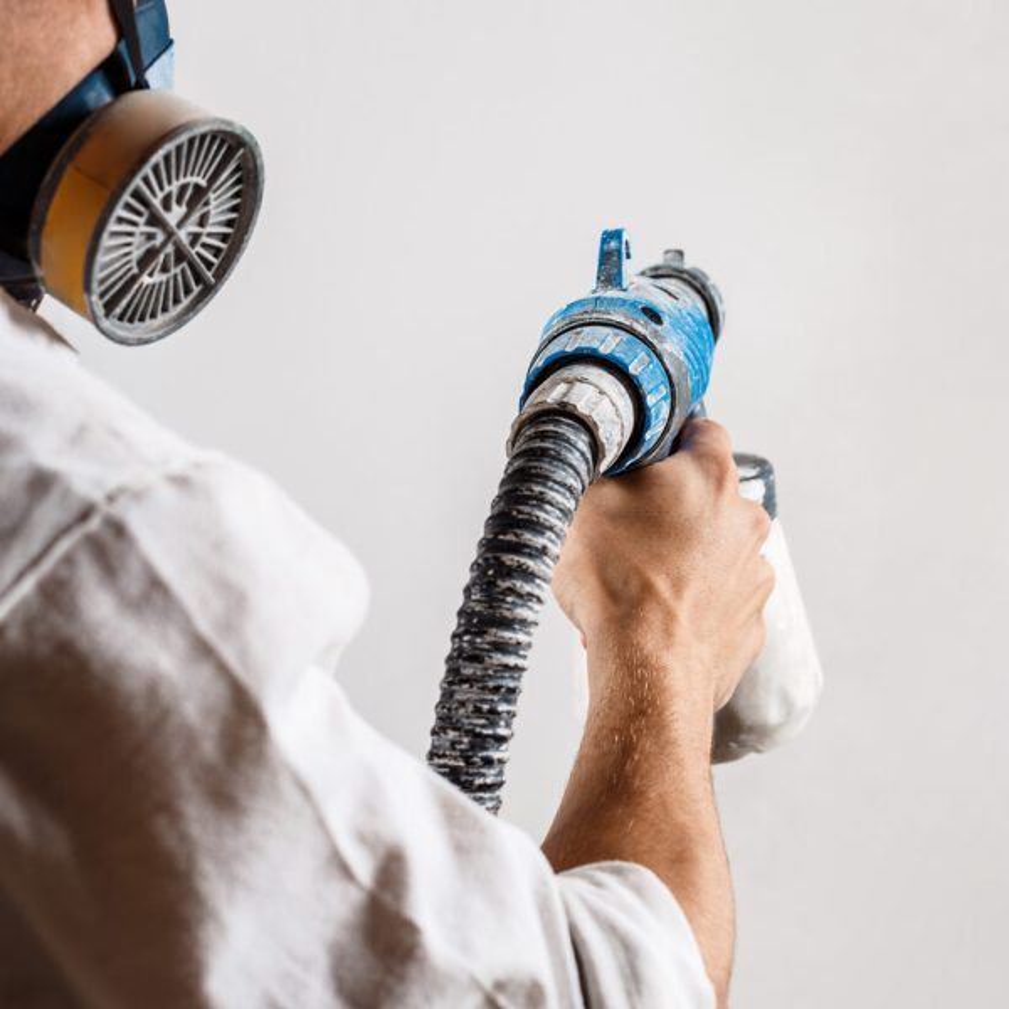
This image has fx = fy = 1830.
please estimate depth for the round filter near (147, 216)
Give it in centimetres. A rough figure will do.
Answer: Approximately 76 cm.
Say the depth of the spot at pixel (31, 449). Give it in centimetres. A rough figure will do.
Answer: Approximately 63 cm.
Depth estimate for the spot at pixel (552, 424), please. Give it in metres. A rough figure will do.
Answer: Approximately 0.93 m.
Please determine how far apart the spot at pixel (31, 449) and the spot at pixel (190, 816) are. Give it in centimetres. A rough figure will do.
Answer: Approximately 14 cm.
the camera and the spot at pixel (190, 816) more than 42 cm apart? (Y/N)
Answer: Y.
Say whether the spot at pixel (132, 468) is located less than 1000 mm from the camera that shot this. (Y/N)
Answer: Y.
